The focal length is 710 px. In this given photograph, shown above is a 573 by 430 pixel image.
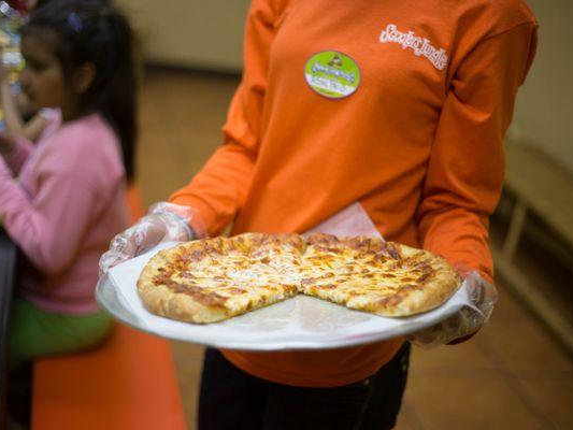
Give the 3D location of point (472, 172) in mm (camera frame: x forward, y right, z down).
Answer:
(1196, 312, -71)

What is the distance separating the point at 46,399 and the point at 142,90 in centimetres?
389

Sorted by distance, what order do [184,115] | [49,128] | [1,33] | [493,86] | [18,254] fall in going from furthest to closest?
1. [184,115]
2. [1,33]
3. [49,128]
4. [18,254]
5. [493,86]

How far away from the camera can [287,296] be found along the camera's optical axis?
112 centimetres

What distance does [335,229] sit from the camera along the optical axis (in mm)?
1282

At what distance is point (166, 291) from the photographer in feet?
3.34

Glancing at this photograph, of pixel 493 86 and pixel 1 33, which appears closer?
pixel 493 86

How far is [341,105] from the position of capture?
3.96ft

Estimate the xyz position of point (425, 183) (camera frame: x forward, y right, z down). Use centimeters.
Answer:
(126, 25, -6)

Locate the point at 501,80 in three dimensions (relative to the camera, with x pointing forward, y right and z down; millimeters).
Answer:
(1126, 340, -213)

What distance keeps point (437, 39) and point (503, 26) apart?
0.35 ft

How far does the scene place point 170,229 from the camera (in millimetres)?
1190

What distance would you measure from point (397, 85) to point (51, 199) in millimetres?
967

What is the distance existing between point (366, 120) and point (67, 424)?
1.00 meters

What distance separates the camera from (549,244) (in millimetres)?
3405

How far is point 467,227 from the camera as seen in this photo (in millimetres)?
1188

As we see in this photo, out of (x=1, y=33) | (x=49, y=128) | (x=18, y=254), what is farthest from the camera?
(x=1, y=33)

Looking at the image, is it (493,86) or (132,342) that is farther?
(132,342)

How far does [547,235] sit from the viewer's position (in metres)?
3.44

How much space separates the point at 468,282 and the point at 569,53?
2295 millimetres

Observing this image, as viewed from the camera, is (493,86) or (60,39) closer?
(493,86)

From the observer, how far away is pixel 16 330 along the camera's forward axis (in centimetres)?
186

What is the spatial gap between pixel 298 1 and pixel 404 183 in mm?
372
